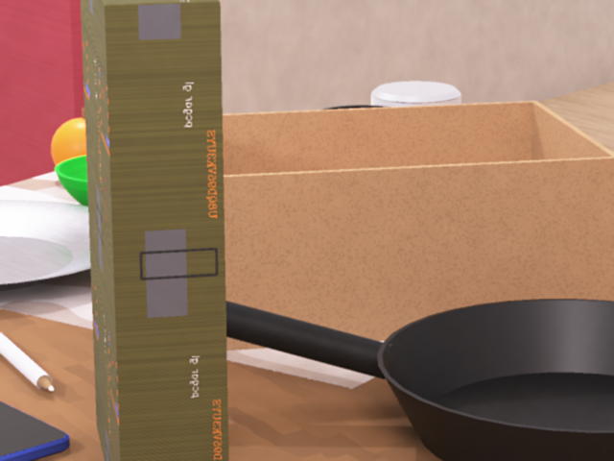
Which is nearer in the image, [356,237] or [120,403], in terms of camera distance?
[120,403]

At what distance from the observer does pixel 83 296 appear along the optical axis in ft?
4.654

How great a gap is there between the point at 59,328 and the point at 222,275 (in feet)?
1.331

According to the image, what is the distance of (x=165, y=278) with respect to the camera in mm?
959

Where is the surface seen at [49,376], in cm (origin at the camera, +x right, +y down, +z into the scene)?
(-16.3, 9.2, 122.4)

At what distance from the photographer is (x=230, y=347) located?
1.296 metres

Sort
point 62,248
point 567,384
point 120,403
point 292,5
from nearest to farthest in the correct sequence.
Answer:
1. point 120,403
2. point 567,384
3. point 62,248
4. point 292,5

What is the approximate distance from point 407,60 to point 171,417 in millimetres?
4654

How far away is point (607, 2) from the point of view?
632.5 centimetres

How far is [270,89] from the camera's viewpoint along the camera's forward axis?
515.8 cm

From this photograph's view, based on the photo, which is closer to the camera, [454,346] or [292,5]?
[454,346]

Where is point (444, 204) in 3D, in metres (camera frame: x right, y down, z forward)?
(0.093, -0.018, 1.297)

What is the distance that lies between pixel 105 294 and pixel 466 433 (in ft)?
0.698

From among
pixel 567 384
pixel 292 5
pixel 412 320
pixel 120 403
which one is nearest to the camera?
pixel 120 403

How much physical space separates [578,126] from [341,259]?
454.7 centimetres

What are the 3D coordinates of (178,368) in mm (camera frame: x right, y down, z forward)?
(-65, 69, 972)

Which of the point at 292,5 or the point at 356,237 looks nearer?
the point at 356,237

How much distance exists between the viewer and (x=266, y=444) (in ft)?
3.715

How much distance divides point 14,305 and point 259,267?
21.4 cm

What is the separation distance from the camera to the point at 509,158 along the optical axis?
150.4cm

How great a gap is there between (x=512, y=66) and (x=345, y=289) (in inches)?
187.18

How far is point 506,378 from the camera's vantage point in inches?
48.31

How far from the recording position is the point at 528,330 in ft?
4.082
